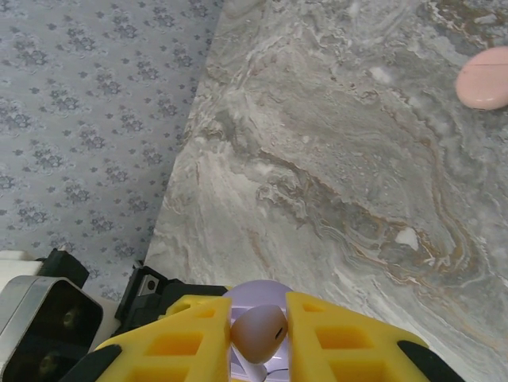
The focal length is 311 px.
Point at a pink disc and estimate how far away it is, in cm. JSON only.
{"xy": [486, 77], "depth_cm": 24.3}
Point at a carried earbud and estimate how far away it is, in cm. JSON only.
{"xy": [255, 328], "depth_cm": 8.5}
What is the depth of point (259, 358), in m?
0.084
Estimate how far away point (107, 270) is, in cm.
70.8
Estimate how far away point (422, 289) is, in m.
0.267
